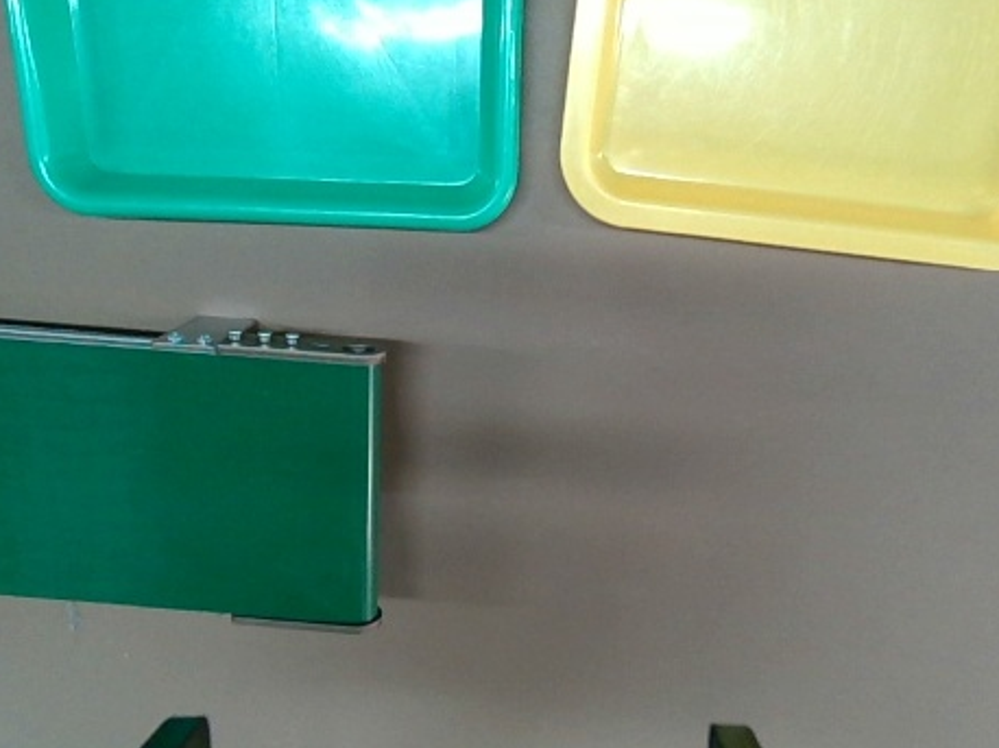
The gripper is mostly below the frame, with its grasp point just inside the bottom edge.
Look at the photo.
- up/down move to align with the yellow tray at x=873, y=83 (tool frame) (millimetres): 208 up
- end effector approach offset of the yellow tray at x=873, y=83 (millimetres): 287
- lateral gap from the jaws to the yellow tray at x=873, y=83 (millimetres): 192 to the right
